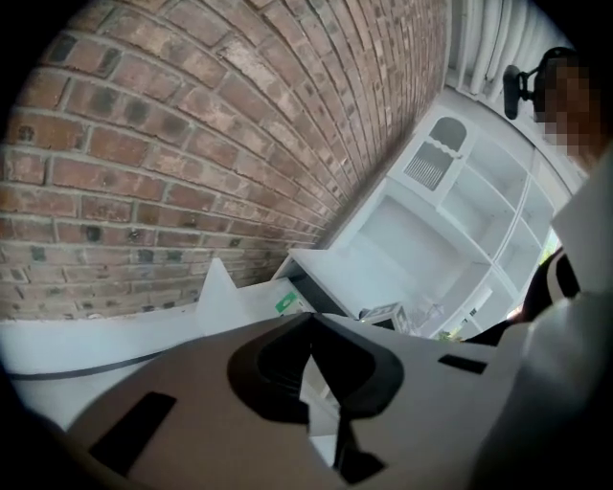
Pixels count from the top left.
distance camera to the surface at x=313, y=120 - 33.1cm
